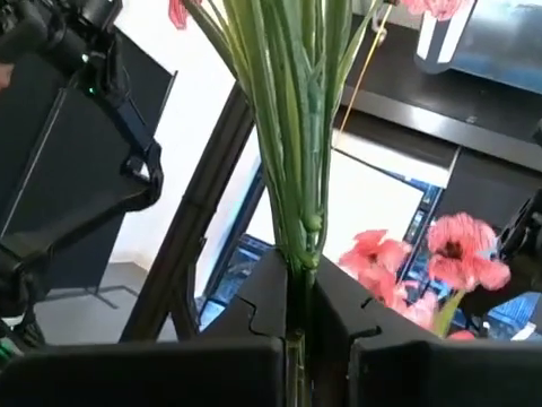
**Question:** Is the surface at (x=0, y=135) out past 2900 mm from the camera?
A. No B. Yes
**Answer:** A

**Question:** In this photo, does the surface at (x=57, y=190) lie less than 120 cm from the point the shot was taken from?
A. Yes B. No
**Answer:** B

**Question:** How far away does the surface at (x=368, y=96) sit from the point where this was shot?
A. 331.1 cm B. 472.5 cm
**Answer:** A

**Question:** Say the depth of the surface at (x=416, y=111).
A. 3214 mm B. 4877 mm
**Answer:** A

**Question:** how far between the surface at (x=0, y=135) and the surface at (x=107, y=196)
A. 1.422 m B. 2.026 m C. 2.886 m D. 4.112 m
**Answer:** A

